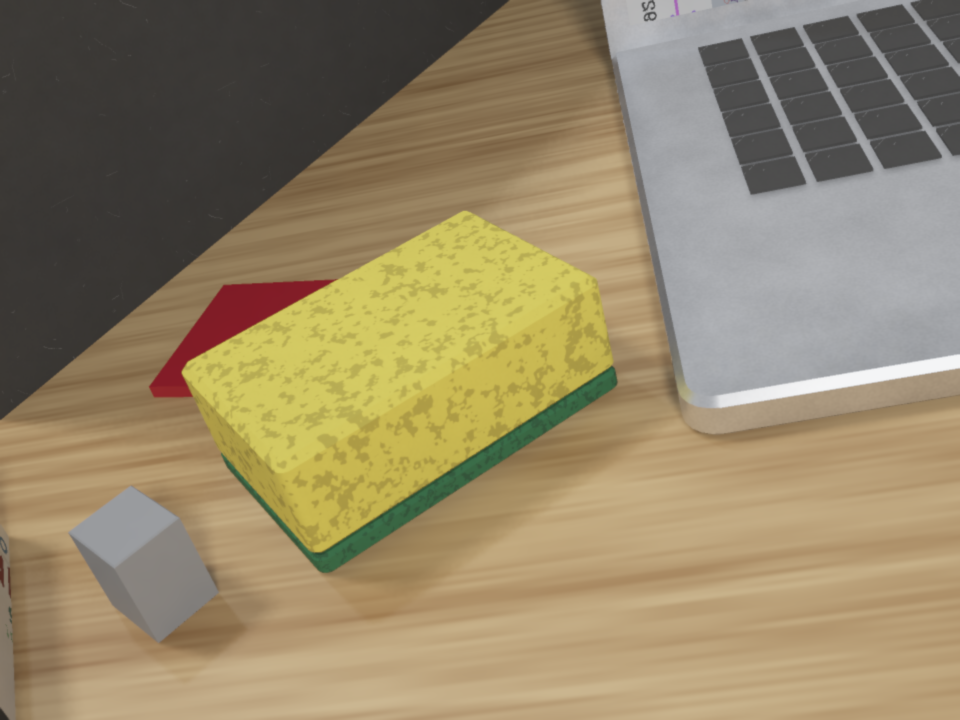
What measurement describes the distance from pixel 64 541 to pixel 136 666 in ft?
0.184

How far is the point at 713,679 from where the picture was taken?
0.226 m

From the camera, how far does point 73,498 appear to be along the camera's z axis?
319 mm

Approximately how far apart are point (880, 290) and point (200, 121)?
23.7 cm

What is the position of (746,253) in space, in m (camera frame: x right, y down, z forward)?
(0.072, -0.029, 0.318)

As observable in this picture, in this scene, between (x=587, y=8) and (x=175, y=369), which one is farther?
(x=587, y=8)

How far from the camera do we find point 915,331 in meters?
0.276

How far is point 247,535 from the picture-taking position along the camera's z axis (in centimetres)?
29.1

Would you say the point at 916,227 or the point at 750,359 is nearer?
the point at 750,359

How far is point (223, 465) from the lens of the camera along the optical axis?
0.316m

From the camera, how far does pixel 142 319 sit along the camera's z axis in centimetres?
39.0

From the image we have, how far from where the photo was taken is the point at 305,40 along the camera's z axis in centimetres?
44.4

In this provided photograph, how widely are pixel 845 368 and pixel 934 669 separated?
3.05 inches

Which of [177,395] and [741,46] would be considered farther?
[741,46]

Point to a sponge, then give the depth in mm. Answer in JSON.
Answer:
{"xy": [402, 383], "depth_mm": 267}

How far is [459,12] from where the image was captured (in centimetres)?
52.2

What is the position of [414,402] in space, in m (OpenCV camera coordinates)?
(-0.015, 0.010, 0.266)

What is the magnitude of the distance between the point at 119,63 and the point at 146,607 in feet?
0.632
